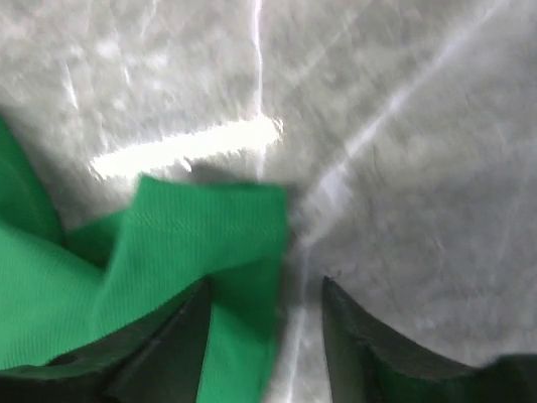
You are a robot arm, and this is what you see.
1. Exercise: find the lateral displacement from the fingertips to the green cloth near <36, 291>. Report lengths in mm.
88 mm left
